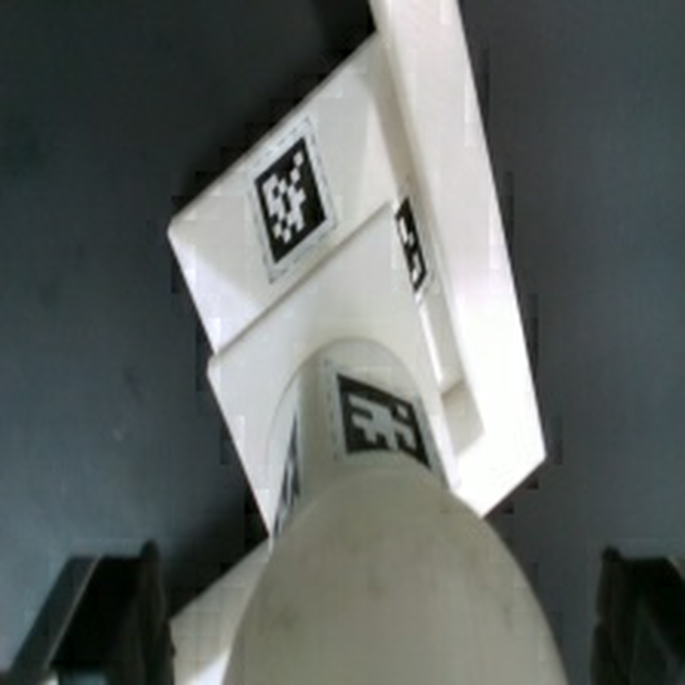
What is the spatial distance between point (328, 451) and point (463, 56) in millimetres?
99

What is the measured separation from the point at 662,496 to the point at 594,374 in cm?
6.2

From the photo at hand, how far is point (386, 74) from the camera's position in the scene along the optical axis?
0.175 metres

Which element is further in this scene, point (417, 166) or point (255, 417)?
point (417, 166)

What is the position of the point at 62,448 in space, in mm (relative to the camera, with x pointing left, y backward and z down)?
(116, -197, 25)

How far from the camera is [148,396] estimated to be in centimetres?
19.7

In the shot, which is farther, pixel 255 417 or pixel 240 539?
pixel 240 539

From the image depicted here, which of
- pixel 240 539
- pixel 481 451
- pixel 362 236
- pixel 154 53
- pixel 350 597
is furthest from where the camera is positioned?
pixel 240 539

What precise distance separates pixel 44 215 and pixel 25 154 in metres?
0.013

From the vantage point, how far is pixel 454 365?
0.204m

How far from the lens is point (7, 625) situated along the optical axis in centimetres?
21.1

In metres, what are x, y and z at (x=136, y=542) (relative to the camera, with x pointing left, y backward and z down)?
(0.092, -0.211, 0.050)

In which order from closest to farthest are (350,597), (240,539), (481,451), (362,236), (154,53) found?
1. (350,597)
2. (362,236)
3. (154,53)
4. (481,451)
5. (240,539)

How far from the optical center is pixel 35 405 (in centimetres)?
19.1

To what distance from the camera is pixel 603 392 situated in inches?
8.96

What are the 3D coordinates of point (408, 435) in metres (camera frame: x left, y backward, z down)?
(-0.014, -0.109, 0.013)

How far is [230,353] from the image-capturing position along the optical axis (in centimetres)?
13.4

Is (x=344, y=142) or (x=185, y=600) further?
(x=185, y=600)

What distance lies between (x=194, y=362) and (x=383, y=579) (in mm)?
148

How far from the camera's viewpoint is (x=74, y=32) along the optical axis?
0.543 ft

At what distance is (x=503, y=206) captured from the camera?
7.92 inches

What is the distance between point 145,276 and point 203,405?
3.7 cm
